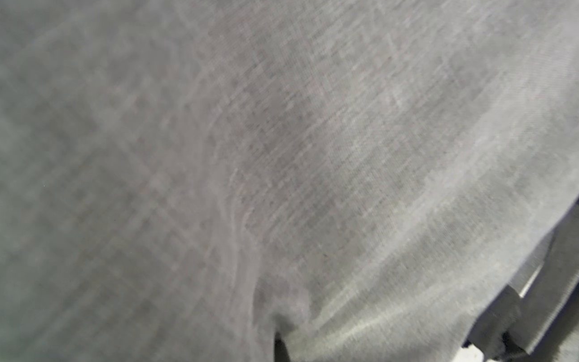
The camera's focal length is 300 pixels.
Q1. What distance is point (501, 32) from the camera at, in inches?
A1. 3.4 inches

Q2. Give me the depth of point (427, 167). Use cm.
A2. 8.3 centimeters

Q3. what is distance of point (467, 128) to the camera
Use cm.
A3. 8.6 centimeters

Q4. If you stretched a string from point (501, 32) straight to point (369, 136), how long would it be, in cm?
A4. 4.5 centimeters

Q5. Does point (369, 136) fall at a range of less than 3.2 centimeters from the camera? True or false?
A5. false

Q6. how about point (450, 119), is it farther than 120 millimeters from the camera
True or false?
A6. false

